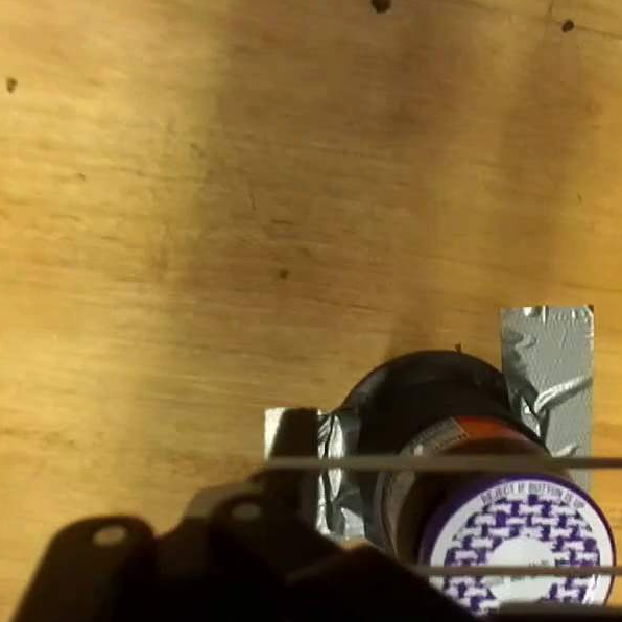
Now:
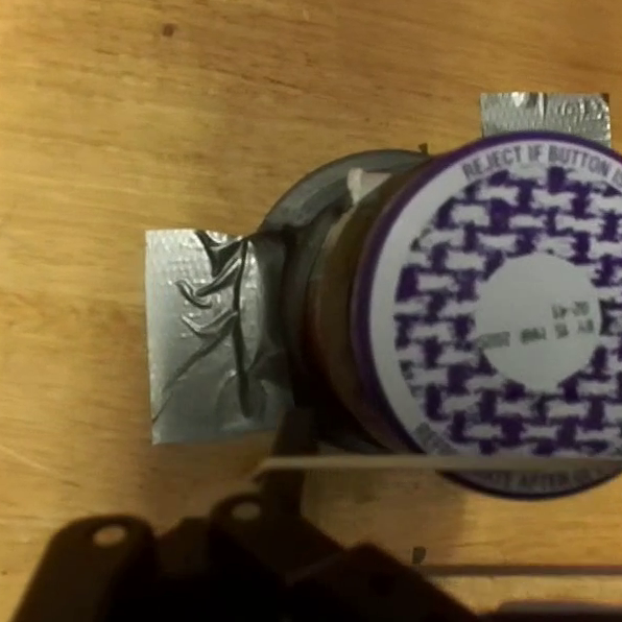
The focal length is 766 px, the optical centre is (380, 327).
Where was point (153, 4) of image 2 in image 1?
[273, 257]
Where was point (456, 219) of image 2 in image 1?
[476, 526]
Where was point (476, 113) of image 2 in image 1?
[497, 321]
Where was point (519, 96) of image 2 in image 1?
[528, 309]
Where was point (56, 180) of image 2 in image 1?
[206, 377]
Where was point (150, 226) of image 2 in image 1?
[268, 406]
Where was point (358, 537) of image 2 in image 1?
hidden
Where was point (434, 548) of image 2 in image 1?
hidden
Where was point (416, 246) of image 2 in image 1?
[454, 540]
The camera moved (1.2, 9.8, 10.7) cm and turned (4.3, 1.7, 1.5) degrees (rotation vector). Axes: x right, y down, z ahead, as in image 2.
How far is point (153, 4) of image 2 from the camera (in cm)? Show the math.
Same point in image 1: (273, 257)
Lens distortion: small
Without the rotation = (273, 257) rotated by (-4.3, -1.7, -1.5) degrees = (249, 318)
Parallax in y = 318 - 4 = 314 px
Pixels from centre = 318 - 327 = -9 px
Depth = (focal length * move down - pixels from centre * move ahead) / parallax = (766 * 9.8 - (-9) * 10.7) / 314 = (7506.8 - (-96.3)) / 314 = 7603.1 / 314 = 24.2 cm
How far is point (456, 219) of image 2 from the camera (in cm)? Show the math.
Same point in image 1: (476, 526)
Lens distortion: small
Without the rotation = (476, 526) rotated by (-4.3, -1.7, -1.5) degrees = (461, 586)
Parallax in y = 586 - 219 = 367 px
Pixels from centre = 586 - 327 = 259 px
Depth = (focal length * move down - pixels from centre * move ahead) / parallax = (766 * 9.8 - 259 * 10.7) / 367 = (7506.8 - 2771.3) / 367 = 4735.5 / 367 = 12.9 cm
